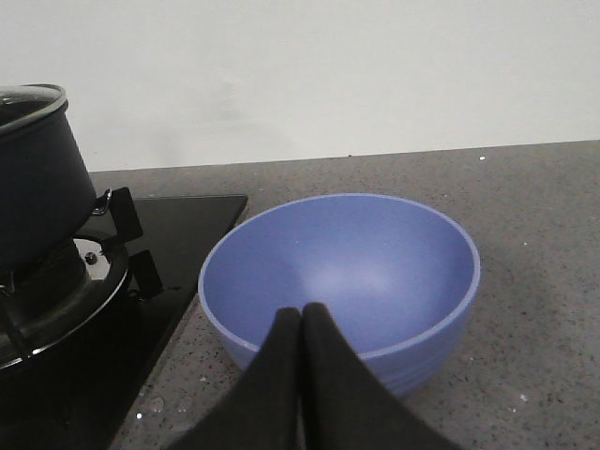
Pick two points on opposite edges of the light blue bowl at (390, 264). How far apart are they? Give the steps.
Actual span: about 14.2 cm
Edge pixels: (205, 262), (469, 309)
Span in the image = sqrt((469 - 205)^2 + (309 - 262)^2) = 268 px
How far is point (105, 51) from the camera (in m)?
0.552
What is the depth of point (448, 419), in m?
0.238
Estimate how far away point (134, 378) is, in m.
0.286
